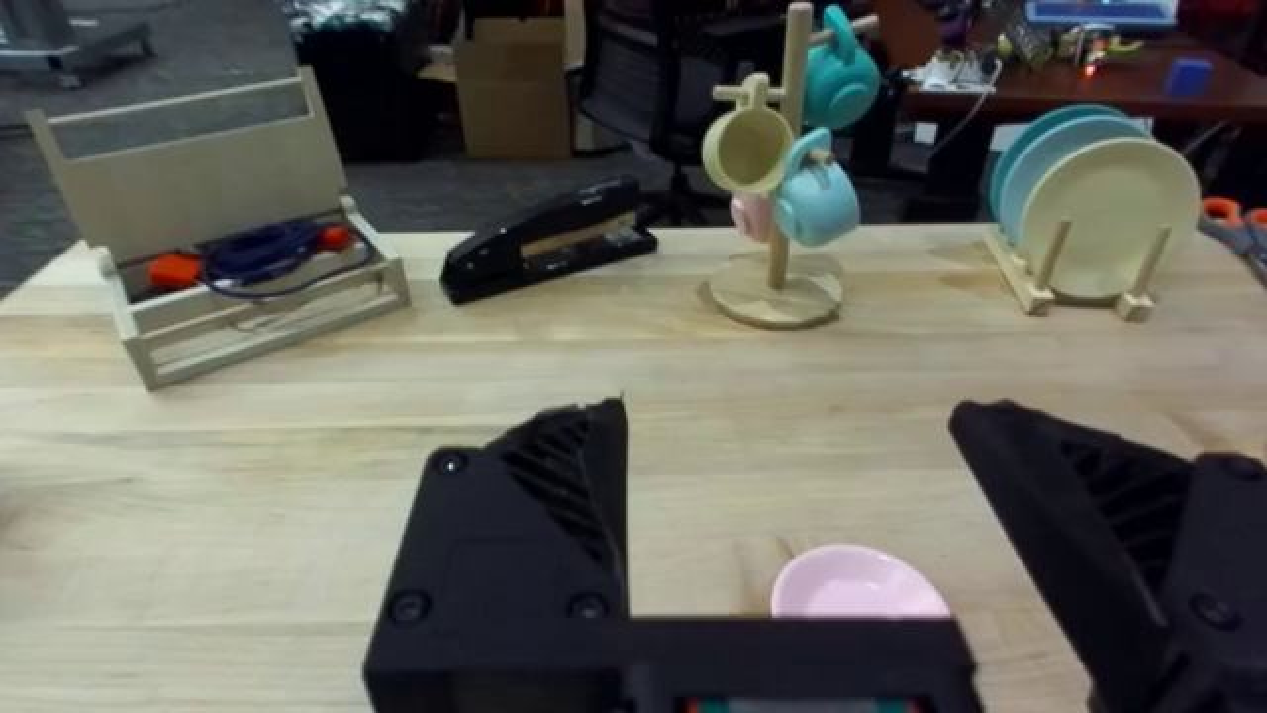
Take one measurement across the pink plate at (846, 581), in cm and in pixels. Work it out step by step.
Real size ≈ 6.9 cm
Edges: (777, 581), (927, 581)
Size in the image = 927 - 777 = 150 px
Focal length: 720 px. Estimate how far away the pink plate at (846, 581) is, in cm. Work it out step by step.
Depth = focal length * real size / size in the image = 720 * 6.9 / 150 = 33.1 cm
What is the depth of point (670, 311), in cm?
54.1
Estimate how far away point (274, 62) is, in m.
4.068
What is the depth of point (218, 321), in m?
0.488
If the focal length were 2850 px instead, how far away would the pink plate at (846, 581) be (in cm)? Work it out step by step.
Depth = focal length * real size / size in the image = 2850 * 6.9 / 150 = 131.1 cm
